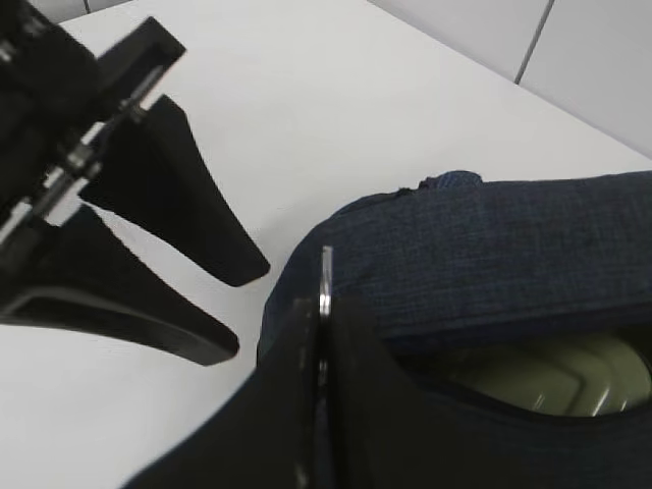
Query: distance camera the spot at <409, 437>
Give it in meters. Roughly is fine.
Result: 0.07 meters
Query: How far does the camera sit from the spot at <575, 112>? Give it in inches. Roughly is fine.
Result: 22 inches
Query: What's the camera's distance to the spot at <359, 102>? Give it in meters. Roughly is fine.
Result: 0.53 meters
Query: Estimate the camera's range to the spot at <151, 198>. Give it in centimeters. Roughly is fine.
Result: 21 centimeters
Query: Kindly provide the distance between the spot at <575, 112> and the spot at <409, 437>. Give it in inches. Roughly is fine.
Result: 22 inches
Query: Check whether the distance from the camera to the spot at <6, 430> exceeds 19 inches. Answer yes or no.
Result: no
